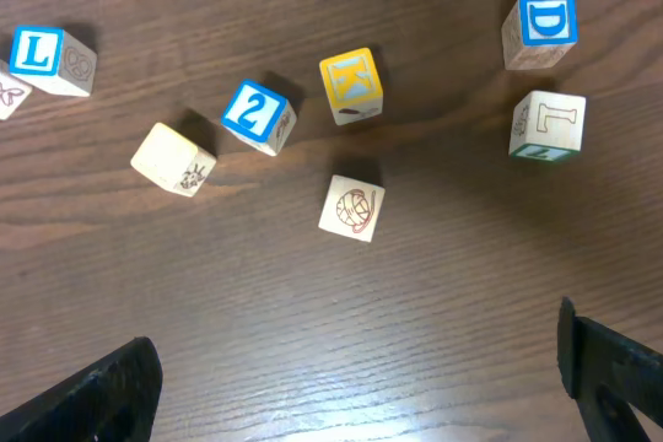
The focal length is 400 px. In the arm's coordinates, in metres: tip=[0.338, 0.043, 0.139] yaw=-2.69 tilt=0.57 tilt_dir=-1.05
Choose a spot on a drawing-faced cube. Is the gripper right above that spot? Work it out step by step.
Drawing-faced cube: pixel (548, 112)
Spot straight below the gripper: (362, 310)
Gap right in the image ~ 0.103 m
Gap up in the image ~ 0.111 m
Image right, in the arm's axes = (cos(yaw), sin(yaw)) = (cos(-2.69), sin(-2.69)) = (-0.900, -0.436)
Image up, in the arm's axes = (-sin(yaw), cos(yaw)) = (0.436, -0.900)
Move = gap right * image right + gap up * image up = 0.103 * (-0.900, -0.436) + 0.111 * (0.436, -0.900) = (-0.044, -0.145) m
Goal = tip + move = (0.338, 0.043) + (-0.044, -0.145) = (0.294, -0.102) m
Distance to move = sqrt((-0.044)**2 + (-0.145)**2) = 0.152 m
Lined up (within 0.02 m)? 0.152 >= 0.02, so no
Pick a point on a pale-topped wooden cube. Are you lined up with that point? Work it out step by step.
Pale-topped wooden cube: pixel (172, 161)
Spot straight below the gripper: (362, 310)
Gap right in the image ~ -0.107 m
Gap up in the image ~ 0.085 m
Image right, in the arm's axes = (cos(yaw), sin(yaw)) = (cos(-2.69), sin(-2.69)) = (-0.900, -0.436)
Image up, in the arm's axes = (-sin(yaw), cos(yaw)) = (0.436, -0.900)
Move = gap right * image right + gap up * image up = -0.107 * (-0.900, -0.436) + 0.085 * (0.436, -0.900) = (0.133, -0.030) m
Goal = tip + move = (0.338, 0.043) + (0.133, -0.030) = (0.471, 0.013) m
Distance to move = sqrt(0.133**2 + (-0.030)**2) = 0.136 m
Lined up (within 0.02 m)? 0.136 >= 0.02, so no
